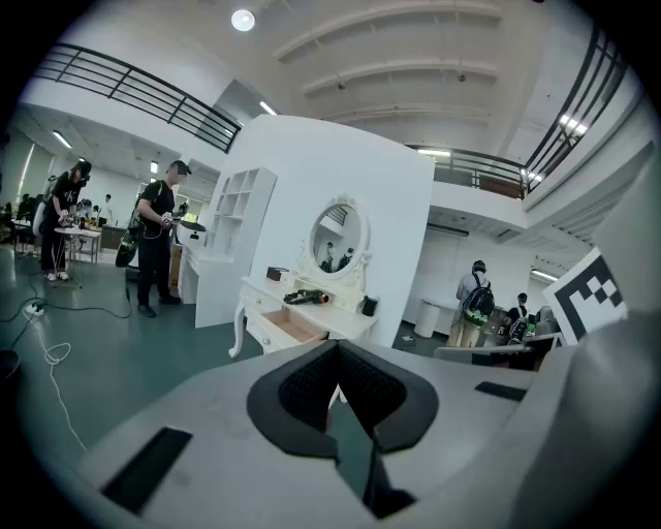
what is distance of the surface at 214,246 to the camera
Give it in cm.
184
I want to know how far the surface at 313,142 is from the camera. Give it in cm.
152
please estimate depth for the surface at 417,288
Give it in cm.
322
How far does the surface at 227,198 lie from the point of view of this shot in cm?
182
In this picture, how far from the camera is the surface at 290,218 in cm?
153
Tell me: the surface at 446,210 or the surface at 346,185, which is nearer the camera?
surface at 346,185
